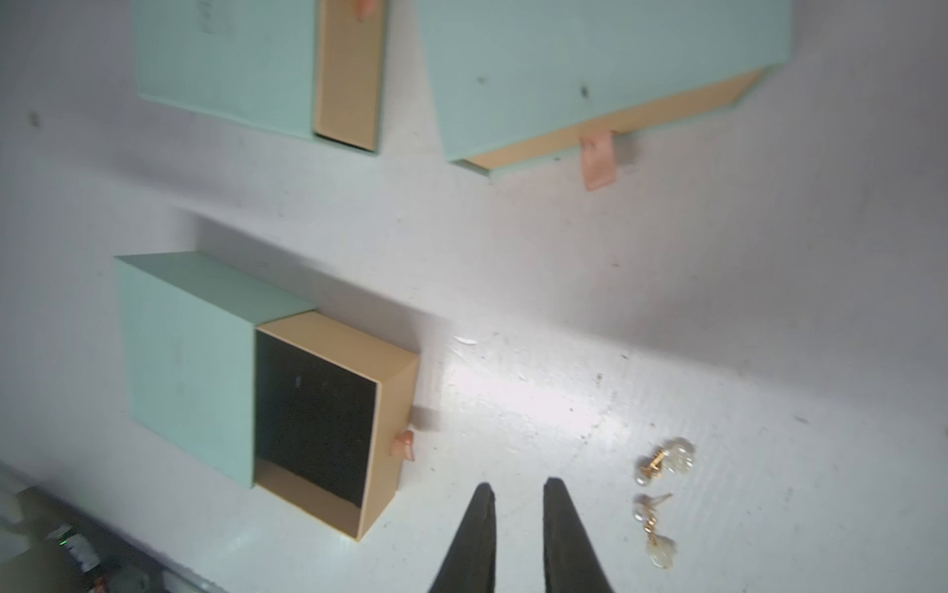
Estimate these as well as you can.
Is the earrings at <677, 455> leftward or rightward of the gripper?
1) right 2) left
1) right
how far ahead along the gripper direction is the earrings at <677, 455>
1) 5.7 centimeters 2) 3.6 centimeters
2) 3.6 centimeters
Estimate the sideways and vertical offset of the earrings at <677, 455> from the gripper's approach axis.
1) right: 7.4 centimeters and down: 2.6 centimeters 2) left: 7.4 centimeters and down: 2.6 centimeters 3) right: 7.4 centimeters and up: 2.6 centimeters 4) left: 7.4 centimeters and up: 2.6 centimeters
1) right: 7.4 centimeters and down: 2.6 centimeters
